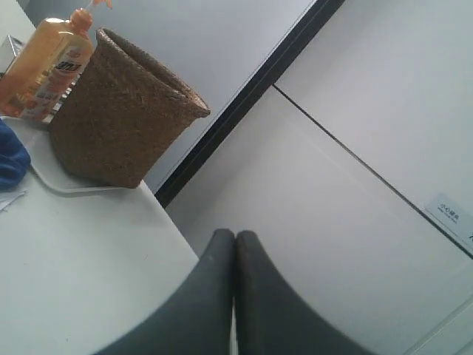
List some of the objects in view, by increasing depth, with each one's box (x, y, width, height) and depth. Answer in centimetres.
brown flower pot: [50, 29, 160, 159]; 65.3 cm
orange soap bottle: [0, 0, 112, 121]; 69.1 cm
white plastic tray: [1, 116, 122, 78]; 70.8 cm

